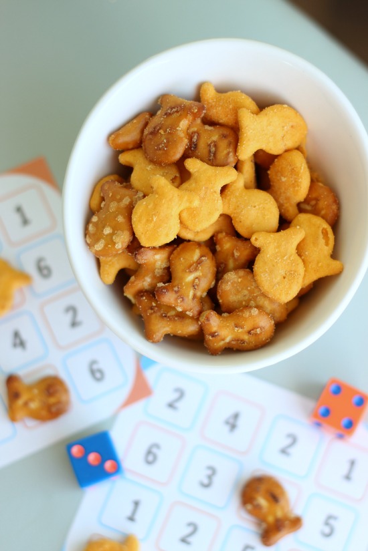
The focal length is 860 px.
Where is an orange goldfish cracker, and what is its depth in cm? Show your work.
Location: (279, 264)
Opposite edges: (278, 232), (282, 303)
Size in the image = √((282 - 278)² + (303 - 232)²) = 71 px
Physical size ≈ 2.0 cm
Distance from the camera = focal length × physical size / size in the image = 860 × 2.0 / 71 = 24.2 cm
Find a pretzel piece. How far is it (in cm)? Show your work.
Location: (188, 278)
Opposite edges: (178, 310), (200, 243)
Size in the image = √((200 - 178)² + (310 - 243)²) = 71 px
Physical size ≈ 1.9 cm
Distance from the camera = focal length × physical size / size in the image = 860 × 1.9 / 71 = 23.0 cm
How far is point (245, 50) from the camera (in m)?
0.240
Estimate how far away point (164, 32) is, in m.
0.289
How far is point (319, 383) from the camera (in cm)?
28.4
